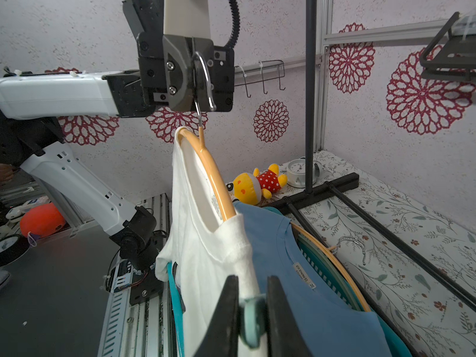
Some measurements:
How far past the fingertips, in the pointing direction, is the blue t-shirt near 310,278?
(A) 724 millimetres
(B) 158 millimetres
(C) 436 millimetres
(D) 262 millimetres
B
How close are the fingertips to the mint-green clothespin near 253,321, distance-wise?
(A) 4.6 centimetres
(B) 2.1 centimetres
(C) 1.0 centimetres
B
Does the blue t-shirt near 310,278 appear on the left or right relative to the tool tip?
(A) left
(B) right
B
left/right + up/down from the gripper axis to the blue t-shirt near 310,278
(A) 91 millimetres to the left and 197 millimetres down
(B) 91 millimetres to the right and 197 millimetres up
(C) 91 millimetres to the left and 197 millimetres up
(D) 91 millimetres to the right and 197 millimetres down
D
